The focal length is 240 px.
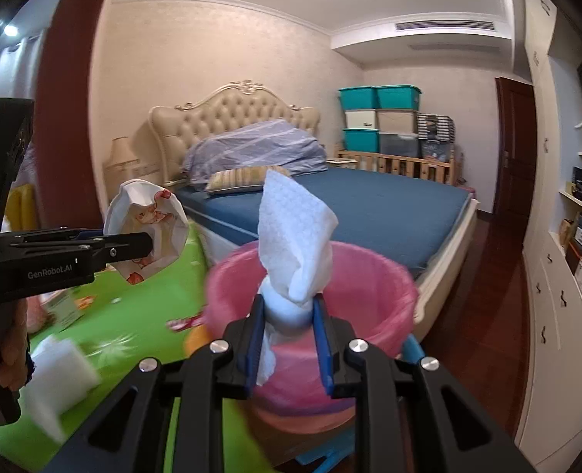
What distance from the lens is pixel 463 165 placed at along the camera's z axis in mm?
2781

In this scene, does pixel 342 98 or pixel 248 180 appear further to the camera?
pixel 342 98

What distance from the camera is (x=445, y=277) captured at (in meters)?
0.738

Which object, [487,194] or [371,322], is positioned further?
[487,194]

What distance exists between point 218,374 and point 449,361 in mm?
1279

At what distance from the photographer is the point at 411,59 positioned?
2724 mm

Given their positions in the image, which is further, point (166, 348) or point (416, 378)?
point (166, 348)

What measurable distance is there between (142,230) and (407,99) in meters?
3.209

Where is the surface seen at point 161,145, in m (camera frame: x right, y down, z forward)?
(-1.128, -0.806, 1.756)

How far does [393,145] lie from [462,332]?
2487 mm

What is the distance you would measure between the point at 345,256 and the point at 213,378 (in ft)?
1.025

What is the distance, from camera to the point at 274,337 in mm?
115

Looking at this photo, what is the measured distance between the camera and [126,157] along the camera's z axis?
1.489m

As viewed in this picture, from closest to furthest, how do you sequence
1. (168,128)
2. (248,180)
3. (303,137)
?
1. (248,180)
2. (168,128)
3. (303,137)

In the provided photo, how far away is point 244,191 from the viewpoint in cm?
139.6

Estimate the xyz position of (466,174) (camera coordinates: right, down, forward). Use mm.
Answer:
(2650, -967, 2795)

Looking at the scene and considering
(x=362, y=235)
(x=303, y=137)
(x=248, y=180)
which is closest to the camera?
(x=362, y=235)

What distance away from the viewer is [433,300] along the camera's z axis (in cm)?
64.4

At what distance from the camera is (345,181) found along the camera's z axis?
5.387ft

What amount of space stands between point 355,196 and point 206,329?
45.41 inches

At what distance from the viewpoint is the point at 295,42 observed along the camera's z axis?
241.3 cm

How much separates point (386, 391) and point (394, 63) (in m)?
4.532

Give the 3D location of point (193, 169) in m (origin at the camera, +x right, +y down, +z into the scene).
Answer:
(-0.739, -0.512, 1.658)
